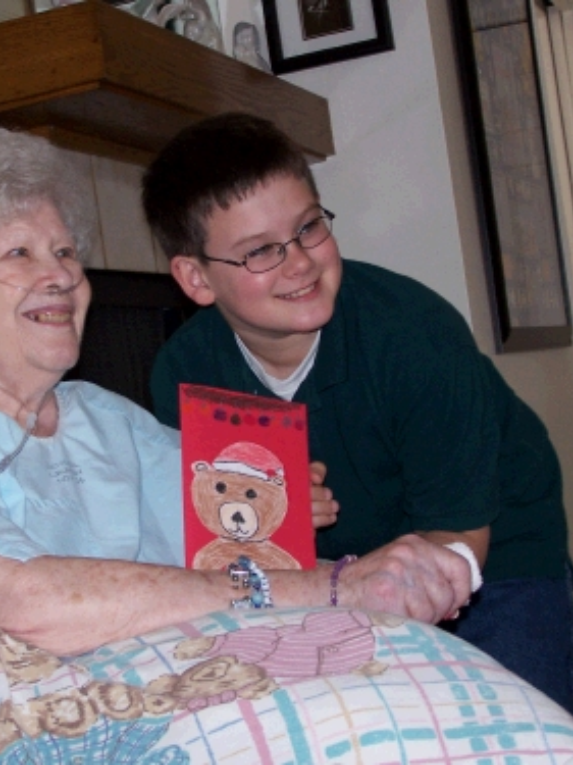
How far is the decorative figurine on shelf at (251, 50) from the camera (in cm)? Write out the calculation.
Endpoints: (245, 22), (261, 70)
Physical span: about 9.1 cm
Span in the image = sqrt((261 - 245)^2 + (70 - 22)^2) = 51 px
Focal length: about 1270 px
Distance from the camera = focal length * physical span / span in the image = 1270 * 9.1 / 51 = 226.6 cm
